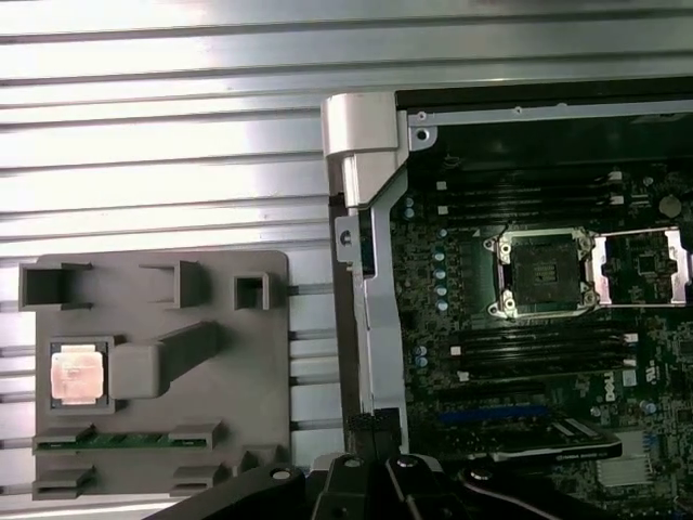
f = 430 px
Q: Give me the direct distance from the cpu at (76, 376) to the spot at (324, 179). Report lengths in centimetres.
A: 26.8
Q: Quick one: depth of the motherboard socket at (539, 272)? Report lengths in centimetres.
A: 36.5
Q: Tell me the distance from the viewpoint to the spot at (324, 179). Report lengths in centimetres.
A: 38.5
